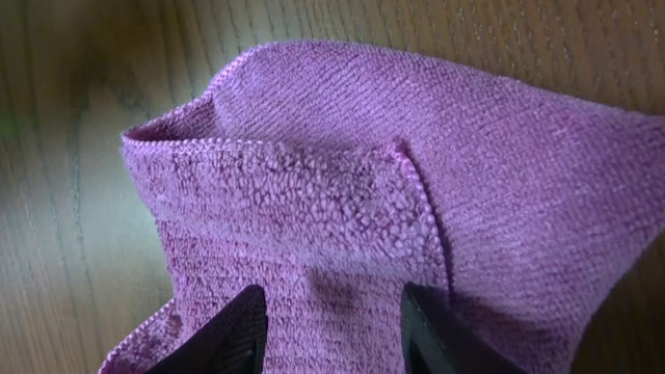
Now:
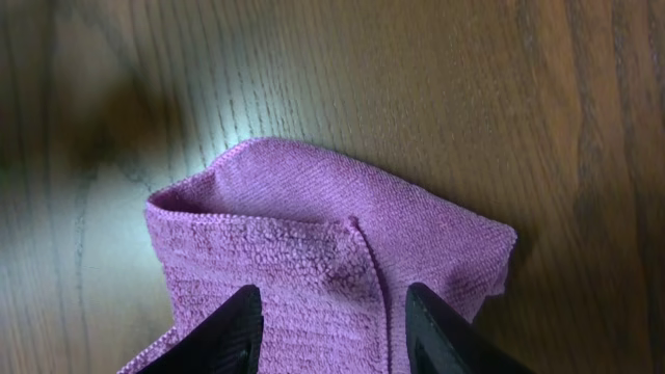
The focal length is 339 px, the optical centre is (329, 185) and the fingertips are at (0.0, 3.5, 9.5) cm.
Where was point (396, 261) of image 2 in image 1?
[474, 195]
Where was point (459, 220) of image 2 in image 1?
[592, 121]
